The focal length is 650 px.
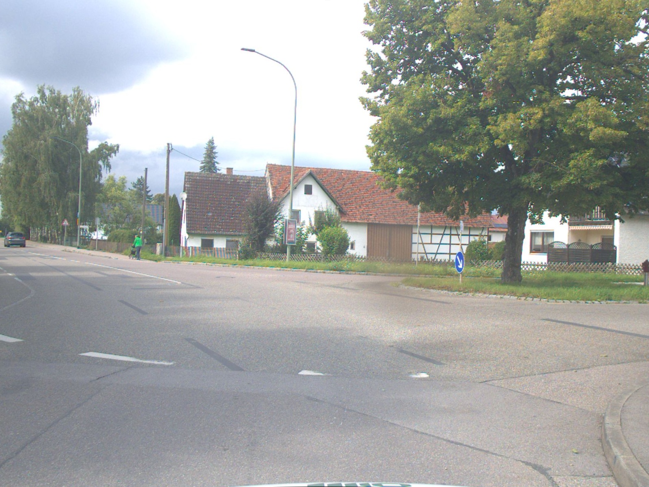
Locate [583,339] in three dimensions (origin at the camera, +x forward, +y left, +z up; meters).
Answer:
(10.13, -4.00, -1.42)

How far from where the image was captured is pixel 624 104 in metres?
19.5

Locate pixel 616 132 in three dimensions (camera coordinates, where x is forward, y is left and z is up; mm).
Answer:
(18414, -8209, 2974)

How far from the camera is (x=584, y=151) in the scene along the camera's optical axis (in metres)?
17.4

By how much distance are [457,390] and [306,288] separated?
13.0m

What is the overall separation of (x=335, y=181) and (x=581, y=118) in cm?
4397

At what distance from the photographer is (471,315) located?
1299 cm

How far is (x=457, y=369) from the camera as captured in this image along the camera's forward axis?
7.72m

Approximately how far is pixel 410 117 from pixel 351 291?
4971 mm

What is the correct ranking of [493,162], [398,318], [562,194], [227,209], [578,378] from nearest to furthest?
[578,378], [398,318], [562,194], [493,162], [227,209]

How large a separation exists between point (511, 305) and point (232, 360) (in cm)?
866

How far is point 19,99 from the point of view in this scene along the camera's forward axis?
258 ft

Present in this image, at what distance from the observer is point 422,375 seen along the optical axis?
741 cm

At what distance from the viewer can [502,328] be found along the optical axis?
36.6 feet

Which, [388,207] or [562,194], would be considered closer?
[562,194]

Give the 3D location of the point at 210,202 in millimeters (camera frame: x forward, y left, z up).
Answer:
(56576, 9820, 3376)

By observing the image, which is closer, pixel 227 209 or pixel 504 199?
pixel 504 199

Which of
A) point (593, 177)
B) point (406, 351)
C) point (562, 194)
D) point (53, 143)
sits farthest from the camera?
point (53, 143)

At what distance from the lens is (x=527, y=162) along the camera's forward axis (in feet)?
66.7

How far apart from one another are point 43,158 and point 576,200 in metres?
69.7

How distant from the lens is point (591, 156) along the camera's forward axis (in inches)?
666

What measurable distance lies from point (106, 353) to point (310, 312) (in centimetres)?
534

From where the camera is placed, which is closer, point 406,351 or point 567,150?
point 406,351
